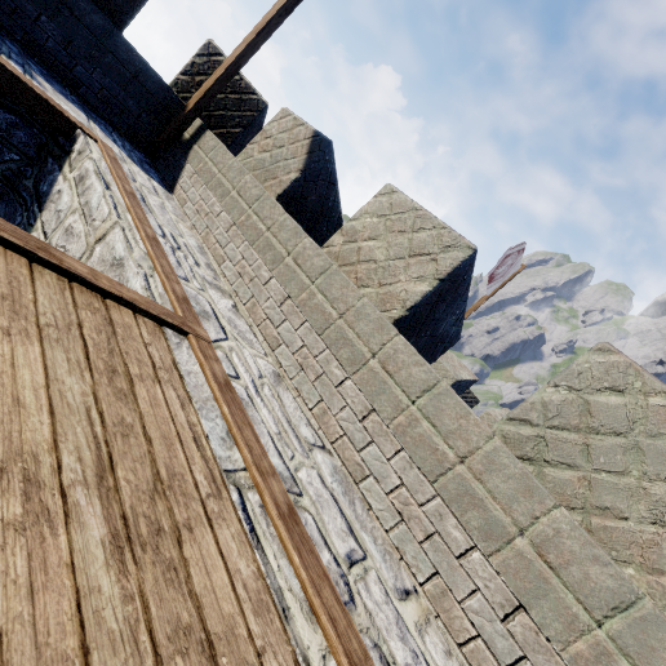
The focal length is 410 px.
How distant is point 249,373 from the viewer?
3063 millimetres

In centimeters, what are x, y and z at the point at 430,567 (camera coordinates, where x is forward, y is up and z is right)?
(264, -151, 62)

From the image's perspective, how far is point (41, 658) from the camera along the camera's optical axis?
795 millimetres

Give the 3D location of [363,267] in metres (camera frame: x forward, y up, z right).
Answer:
(4.15, 0.64, 0.29)

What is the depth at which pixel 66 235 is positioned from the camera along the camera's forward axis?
11.8 feet

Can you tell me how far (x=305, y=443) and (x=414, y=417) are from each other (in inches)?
32.5

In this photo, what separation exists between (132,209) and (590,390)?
388 centimetres

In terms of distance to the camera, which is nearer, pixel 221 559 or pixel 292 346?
pixel 221 559

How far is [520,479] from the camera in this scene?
8.56 feet

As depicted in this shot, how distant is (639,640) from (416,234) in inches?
126

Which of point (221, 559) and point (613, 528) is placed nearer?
point (221, 559)

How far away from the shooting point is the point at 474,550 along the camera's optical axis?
2.57 meters

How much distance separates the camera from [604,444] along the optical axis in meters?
2.73

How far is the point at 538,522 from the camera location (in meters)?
2.48

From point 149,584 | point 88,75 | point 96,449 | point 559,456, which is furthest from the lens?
point 88,75

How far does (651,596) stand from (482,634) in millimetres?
941

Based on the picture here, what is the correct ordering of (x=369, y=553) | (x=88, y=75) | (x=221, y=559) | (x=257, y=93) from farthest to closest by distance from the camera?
(x=257, y=93)
(x=88, y=75)
(x=369, y=553)
(x=221, y=559)

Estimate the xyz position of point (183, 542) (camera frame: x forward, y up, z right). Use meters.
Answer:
(1.34, -0.71, -0.51)

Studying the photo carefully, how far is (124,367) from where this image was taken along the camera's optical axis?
1835 mm

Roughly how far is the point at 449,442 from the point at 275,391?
1340 millimetres

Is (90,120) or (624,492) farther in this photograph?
(90,120)

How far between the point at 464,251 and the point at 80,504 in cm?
340

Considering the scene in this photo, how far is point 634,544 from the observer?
2.48 meters
